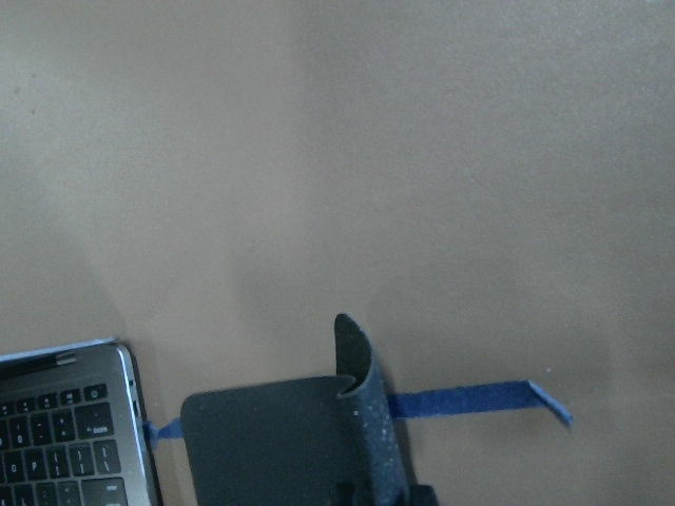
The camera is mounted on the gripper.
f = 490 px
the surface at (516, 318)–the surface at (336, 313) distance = 70 millimetres.
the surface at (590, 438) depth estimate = 163 millimetres.
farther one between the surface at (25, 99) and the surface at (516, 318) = The surface at (25, 99).
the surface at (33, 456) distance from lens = 268 millimetres.
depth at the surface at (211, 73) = 230 millimetres.
